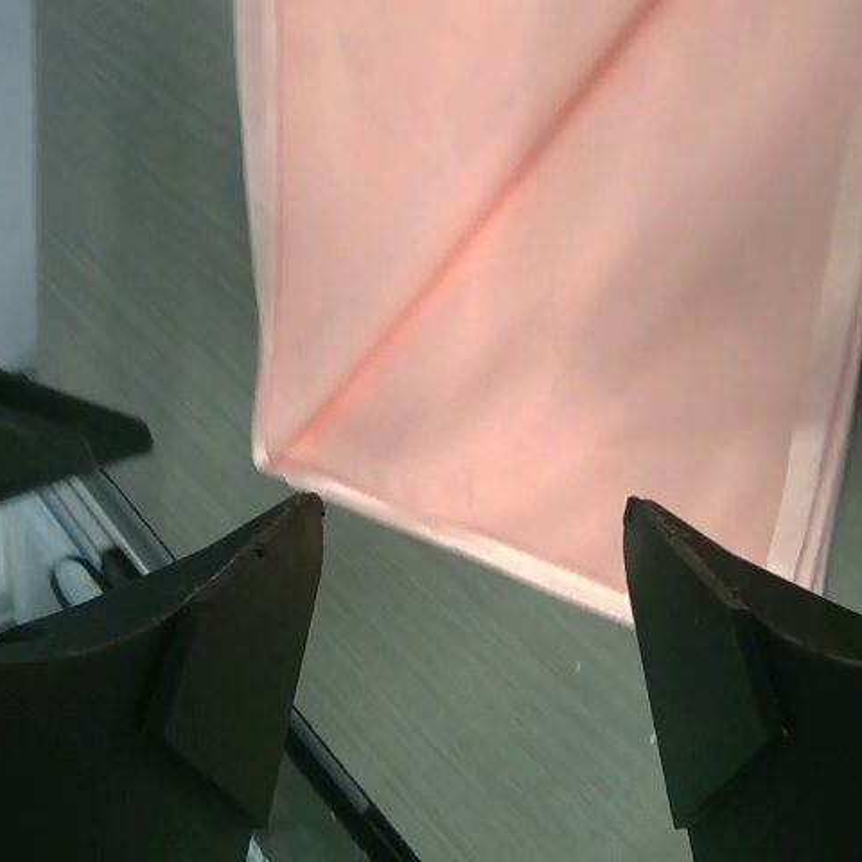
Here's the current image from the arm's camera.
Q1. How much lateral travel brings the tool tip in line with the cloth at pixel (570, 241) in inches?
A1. Right 1.1 inches.

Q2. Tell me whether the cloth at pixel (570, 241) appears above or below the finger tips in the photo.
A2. Above.

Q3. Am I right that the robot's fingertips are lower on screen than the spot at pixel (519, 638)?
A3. No.

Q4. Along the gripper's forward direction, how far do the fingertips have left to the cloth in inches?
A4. ~3.8 inches.

